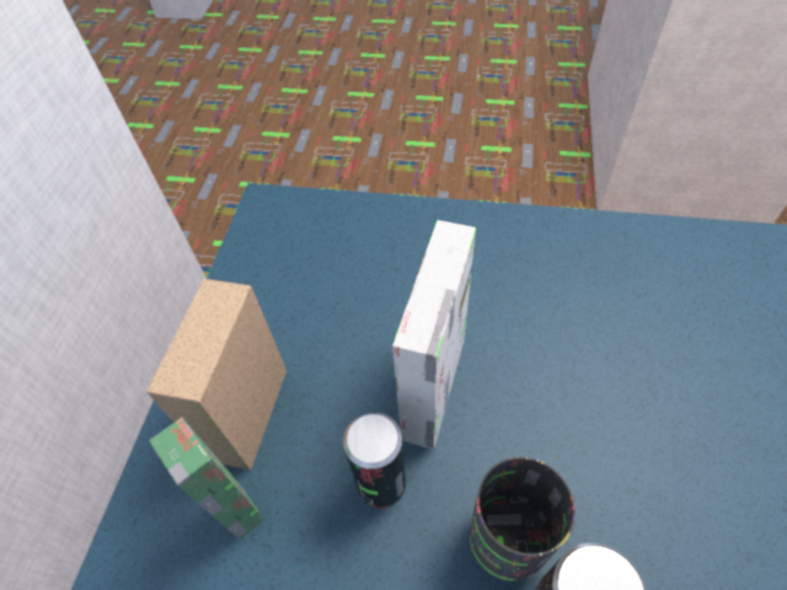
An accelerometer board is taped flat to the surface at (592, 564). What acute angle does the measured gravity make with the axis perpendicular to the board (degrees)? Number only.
0
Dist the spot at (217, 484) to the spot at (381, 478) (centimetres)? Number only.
14.5
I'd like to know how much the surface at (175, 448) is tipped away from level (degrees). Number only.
0
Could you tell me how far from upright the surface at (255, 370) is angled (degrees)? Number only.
0
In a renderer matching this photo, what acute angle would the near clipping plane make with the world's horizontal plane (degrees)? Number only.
36
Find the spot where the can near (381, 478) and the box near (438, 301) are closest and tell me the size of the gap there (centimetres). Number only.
2.7
